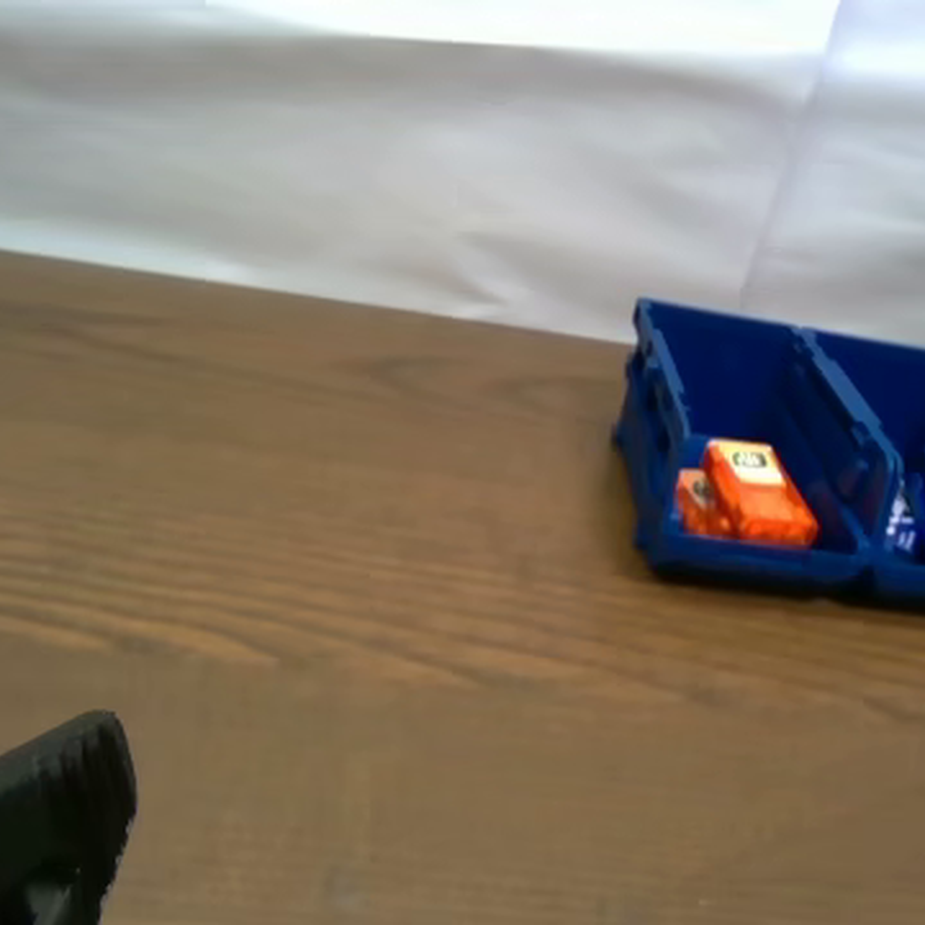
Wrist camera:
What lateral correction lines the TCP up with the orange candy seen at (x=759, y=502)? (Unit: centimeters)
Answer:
9.4 cm right
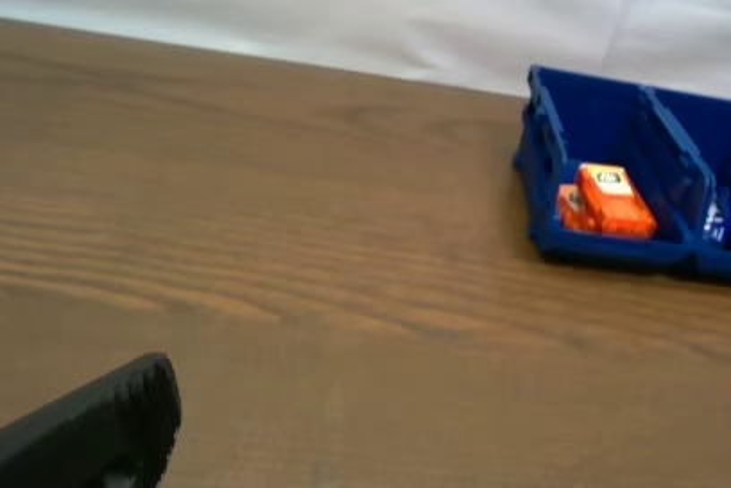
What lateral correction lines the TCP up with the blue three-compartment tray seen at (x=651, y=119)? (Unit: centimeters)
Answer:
13.3 cm right
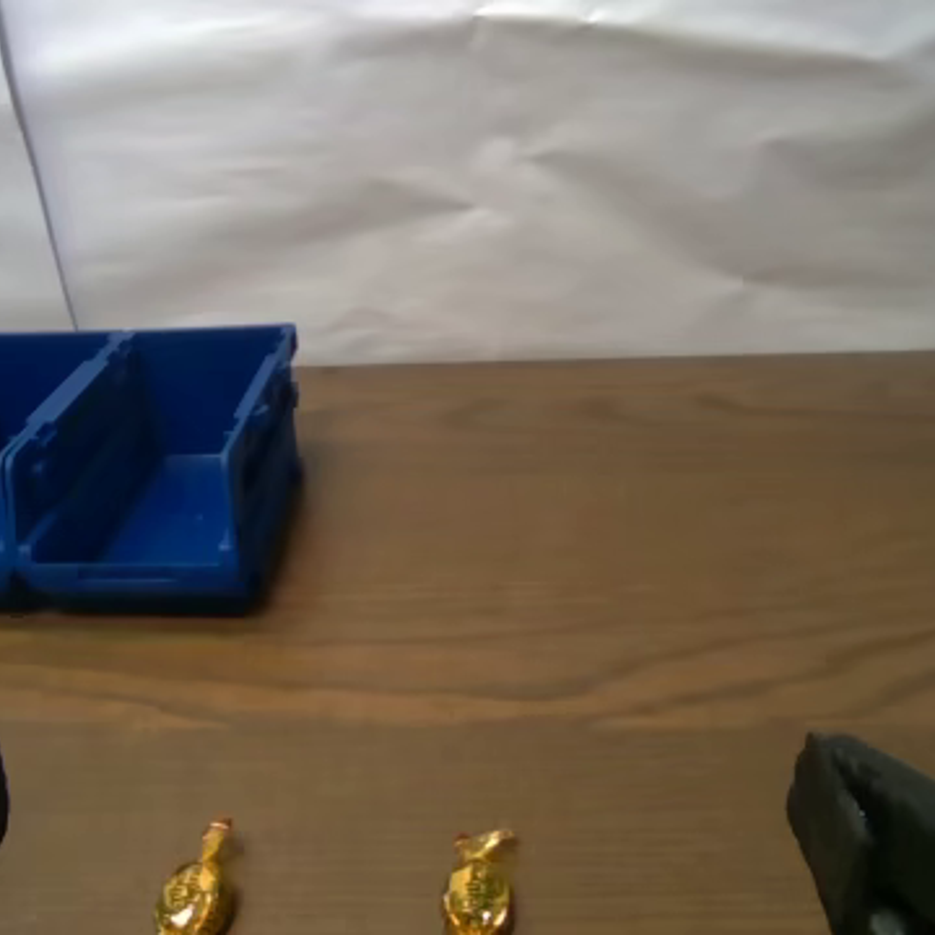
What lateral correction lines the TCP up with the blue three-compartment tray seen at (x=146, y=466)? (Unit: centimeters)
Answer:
15.2 cm left
